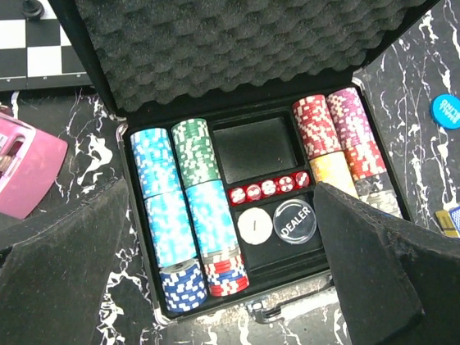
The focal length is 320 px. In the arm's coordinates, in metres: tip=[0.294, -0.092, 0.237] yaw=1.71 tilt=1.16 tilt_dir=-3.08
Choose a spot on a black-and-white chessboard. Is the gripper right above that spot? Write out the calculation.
Black-and-white chessboard: at (15, 53)
Going straight down, the gripper lands at: (192, 218)
Offset right in the image ≈ -0.201 m
Offset up in the image ≈ 0.177 m
Image right, in the arm's axes = (cos(yaw), sin(yaw)) = (cos(1.71), sin(1.71)) = (-0.139, 0.990)
Image up, in the arm's axes = (-sin(yaw), cos(yaw)) = (-0.990, -0.139)
Move = offset right × image right + offset up × image up = -0.201 × (-0.139, 0.990) + 0.177 × (-0.990, -0.139) = (-0.147, -0.224) m
Goal = tip + move = (0.294, -0.092) + (-0.147, -0.224) = (0.147, -0.316) m
Distance to move = √((-0.147)² + (-0.224)²) = 0.268 m
Lined up (within 0.02 m)? 0.268 ≥ 0.02, so no
